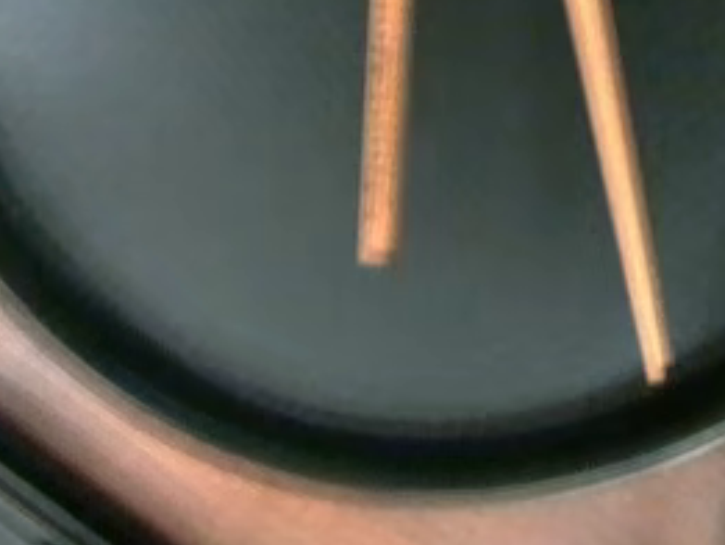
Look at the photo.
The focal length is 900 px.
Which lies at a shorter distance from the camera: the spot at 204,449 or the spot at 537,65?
The spot at 537,65
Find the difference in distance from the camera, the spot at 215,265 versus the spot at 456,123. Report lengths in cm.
4.0 centimeters
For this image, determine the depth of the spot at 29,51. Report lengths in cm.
30.7 centimeters
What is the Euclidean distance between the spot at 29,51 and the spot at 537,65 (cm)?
16.7 centimeters
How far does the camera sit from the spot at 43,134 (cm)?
31.2 centimeters
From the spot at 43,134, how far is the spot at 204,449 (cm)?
11.6 centimeters
